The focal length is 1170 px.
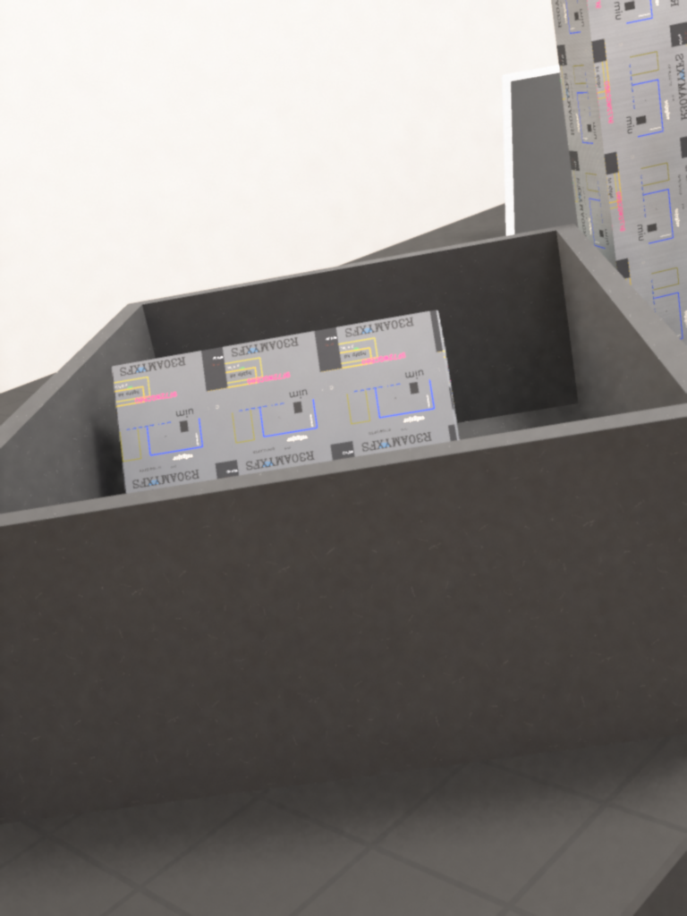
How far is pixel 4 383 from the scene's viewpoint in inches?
115.91

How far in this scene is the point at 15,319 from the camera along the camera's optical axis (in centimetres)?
294.7

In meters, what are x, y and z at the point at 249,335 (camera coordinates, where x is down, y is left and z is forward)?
(-0.081, 0.063, 0.777)

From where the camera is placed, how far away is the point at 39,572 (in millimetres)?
411

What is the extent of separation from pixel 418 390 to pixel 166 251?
2.763 m

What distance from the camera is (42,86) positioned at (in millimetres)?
2934

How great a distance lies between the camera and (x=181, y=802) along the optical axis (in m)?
0.439

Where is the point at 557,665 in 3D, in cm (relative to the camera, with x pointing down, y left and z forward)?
(7.3, -7.6, 41.4)

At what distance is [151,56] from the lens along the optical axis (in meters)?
3.154

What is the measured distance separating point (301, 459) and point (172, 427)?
0.234 feet

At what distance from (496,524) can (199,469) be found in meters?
0.246

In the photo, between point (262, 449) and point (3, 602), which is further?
point (262, 449)

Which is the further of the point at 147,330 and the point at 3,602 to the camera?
the point at 147,330

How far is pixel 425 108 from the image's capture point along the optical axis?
12.951ft

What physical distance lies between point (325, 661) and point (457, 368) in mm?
392

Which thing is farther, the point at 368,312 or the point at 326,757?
the point at 368,312

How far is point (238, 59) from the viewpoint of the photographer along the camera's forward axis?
336.3 centimetres
